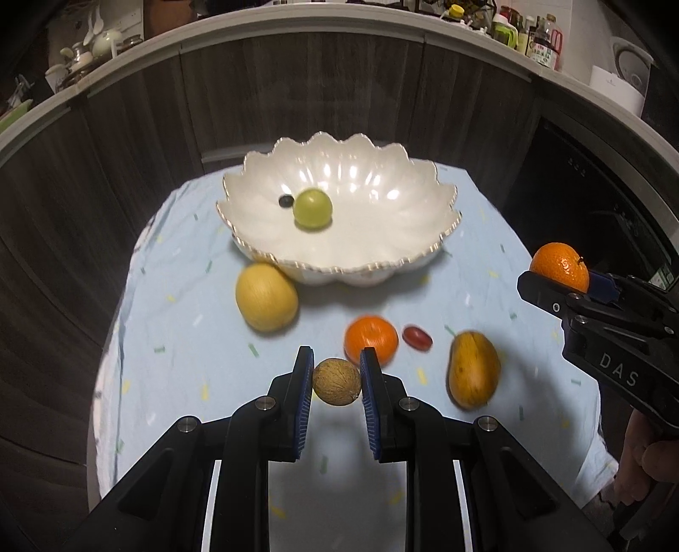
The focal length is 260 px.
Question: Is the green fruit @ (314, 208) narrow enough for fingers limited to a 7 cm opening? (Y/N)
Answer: Y.

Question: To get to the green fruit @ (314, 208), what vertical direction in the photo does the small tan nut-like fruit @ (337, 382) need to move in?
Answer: Up.

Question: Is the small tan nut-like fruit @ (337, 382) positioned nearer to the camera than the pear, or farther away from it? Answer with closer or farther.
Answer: Closer.

